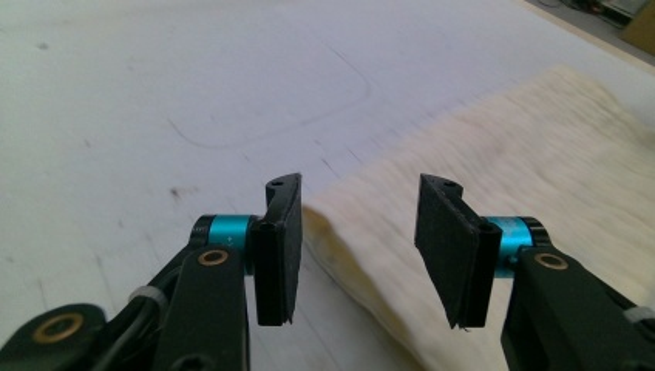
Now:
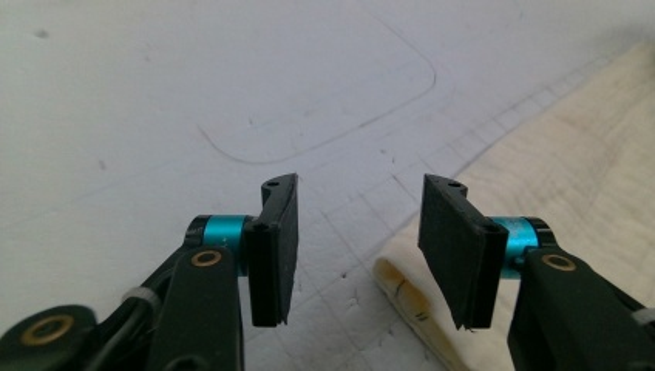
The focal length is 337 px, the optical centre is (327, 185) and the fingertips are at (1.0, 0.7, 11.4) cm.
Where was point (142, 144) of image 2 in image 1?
[122, 130]
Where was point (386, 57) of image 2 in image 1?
[330, 74]
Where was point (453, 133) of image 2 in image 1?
[376, 131]
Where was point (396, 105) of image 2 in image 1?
[332, 109]
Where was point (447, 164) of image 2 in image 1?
[369, 154]
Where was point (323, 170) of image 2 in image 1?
[267, 154]
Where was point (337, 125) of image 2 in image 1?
[282, 122]
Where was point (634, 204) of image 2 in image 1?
[508, 183]
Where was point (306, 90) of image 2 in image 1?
[260, 95]
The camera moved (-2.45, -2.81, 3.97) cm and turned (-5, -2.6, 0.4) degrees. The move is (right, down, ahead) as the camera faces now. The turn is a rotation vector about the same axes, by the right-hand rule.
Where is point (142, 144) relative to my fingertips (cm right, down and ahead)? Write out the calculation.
Match in image 1: (122, 130)
Lens distortion: small
Without the rotation = (122, 130) rotated by (5, 2.6, -0.4) degrees = (139, 103)
Disparity in y = 103 - 144 = -41 px
Pixels from centre = 103 - 185 = -82 px
Depth = (focal length * move down - pixels from centre * move ahead) / disparity = (337 * (-2.81) - (-82) * 3.97) / (-41) = (-946.97 - (-325.54)) / (-41) = -621.43 / (-41) = 15.2 cm
Right of the camera = (x - centre x) * depth / focal length = (142 - 327) * 15.2 / 337 = -8.3 cm
Down from the camera = (y - centre y) * depth / focal length = (144 - 185) * 15.2 / 337 = -1.8 cm
From the fingertips = (right, down, depth) - fingertips = (-8.3, -1.8, 15.2) - (1.0, 0.7, 11.4) = (-9.3, -2.5, 3.8) cm
Would closing now pinch that exact spot? no
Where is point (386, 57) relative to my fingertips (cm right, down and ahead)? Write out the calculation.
Match in image 1: (330, 74)
Lens distortion: small
Without the rotation = (330, 74) rotated by (5, 2.6, -0.4) degrees = (345, 40)
Disparity in x = 345 - 386 = -41 px
Pixels from centre = 345 - 327 = 18 px
Depth = (focal length * move right - pixels from centre * move ahead) / disparity = (337 * (-2.45) - 18 * 3.97) / (-41) = (-825.65 - 71.46) / (-41) = -897.11 / (-41) = 21.9 cm
Right of the camera = (x - centre x) * depth / focal length = (386 - 327) * 21.9 / 337 = 3.8 cm
Down from the camera = (y - centre y) * depth / focal length = (57 - 185) * 21.9 / 337 = -8.3 cm
From the fingertips = (right, down, depth) - fingertips = (3.8, -8.3, 21.9) - (1.0, 0.7, 11.4) = (2.8, -9.0, 10.5) cm
Would closing now pinch that exact spot? no
